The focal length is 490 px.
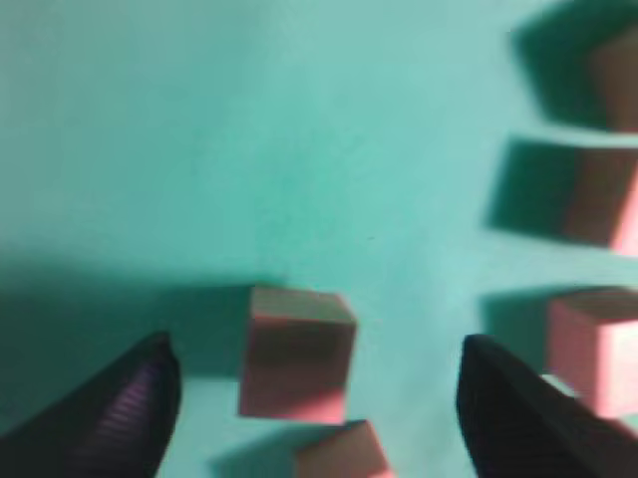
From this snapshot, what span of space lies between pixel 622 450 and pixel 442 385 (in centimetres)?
10.3

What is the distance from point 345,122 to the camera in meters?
0.151

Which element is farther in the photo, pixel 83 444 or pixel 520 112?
pixel 520 112

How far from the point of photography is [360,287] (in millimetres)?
161

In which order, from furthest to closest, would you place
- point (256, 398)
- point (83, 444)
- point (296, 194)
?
point (296, 194), point (256, 398), point (83, 444)

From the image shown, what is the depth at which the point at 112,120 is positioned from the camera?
14.3cm

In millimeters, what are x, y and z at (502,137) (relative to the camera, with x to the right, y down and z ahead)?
(58, -27, 157)

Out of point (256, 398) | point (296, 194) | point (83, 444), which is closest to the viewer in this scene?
point (83, 444)

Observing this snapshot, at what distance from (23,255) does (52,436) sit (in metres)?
0.091

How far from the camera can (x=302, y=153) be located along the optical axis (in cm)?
15.1

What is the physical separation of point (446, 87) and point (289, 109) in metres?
0.049

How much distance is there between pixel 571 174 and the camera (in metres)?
0.162

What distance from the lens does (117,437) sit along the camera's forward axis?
8.5 centimetres

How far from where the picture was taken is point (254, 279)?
0.511 ft

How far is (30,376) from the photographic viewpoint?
15.3 centimetres

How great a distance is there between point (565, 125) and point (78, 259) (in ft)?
0.519

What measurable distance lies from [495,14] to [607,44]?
0.118 feet

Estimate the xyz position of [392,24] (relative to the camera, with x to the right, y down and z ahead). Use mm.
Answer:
(21, -59, 147)

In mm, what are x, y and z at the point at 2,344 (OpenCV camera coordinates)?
(-97, 38, 150)

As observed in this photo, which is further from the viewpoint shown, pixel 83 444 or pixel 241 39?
pixel 241 39

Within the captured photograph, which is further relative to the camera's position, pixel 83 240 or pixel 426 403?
pixel 426 403

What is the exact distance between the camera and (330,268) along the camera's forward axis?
6.25 inches

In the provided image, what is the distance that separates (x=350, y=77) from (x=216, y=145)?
0.149ft
